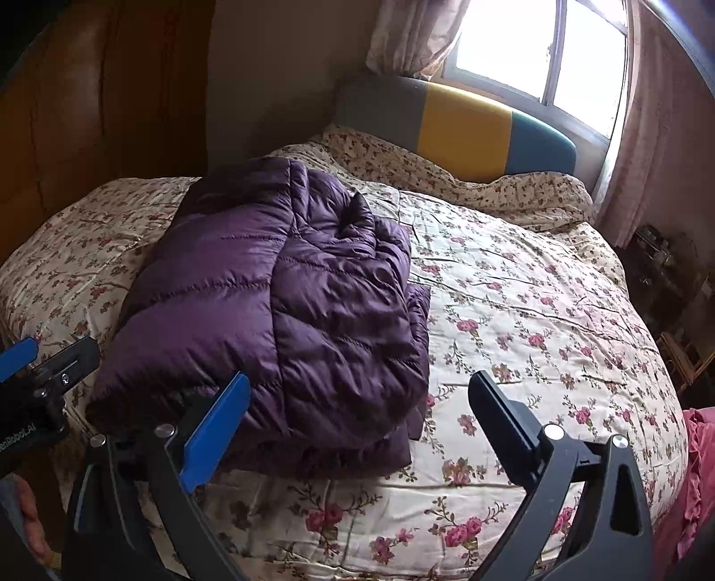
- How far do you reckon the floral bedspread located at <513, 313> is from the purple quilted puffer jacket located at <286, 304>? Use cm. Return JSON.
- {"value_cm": 30.8}
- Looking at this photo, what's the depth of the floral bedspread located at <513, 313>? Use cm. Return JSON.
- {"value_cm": 32.5}
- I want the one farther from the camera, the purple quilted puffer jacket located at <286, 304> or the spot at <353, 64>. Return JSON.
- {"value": "spot at <353, 64>"}
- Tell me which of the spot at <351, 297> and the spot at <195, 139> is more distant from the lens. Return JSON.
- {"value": "spot at <195, 139>"}
